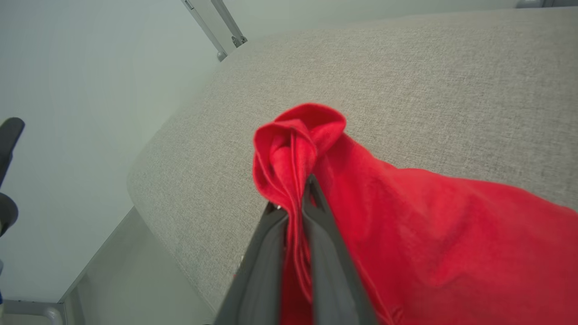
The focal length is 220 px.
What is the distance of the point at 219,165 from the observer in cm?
29.2

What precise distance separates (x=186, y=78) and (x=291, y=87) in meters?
0.609

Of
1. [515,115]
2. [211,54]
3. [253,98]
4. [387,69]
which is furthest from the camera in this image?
[211,54]

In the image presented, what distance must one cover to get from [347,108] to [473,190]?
0.137 meters

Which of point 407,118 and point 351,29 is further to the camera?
point 351,29

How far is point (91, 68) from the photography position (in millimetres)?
567

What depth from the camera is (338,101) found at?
0.248 metres

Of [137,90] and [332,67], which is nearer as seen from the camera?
[332,67]

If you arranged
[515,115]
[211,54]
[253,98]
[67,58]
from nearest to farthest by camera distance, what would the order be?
[515,115]
[253,98]
[67,58]
[211,54]

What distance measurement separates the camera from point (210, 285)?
20.7cm

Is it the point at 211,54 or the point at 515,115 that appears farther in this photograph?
the point at 211,54

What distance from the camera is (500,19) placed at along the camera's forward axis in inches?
8.56

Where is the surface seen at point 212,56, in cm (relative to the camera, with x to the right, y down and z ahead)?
(-28.7, -39.1, 82.4)

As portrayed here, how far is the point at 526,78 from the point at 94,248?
94.6 centimetres

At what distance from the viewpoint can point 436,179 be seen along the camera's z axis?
148 millimetres

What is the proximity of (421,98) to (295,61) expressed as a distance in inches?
8.01

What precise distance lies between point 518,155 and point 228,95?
37.7cm

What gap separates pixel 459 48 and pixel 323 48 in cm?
17.2

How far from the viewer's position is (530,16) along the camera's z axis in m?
0.206

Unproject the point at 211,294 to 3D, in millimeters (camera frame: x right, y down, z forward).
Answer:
(-71, 123, 201)

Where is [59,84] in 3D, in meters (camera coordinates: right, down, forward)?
(-0.567, -0.189, 0.518)

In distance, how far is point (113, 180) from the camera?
0.642 metres

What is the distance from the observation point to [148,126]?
0.697 metres
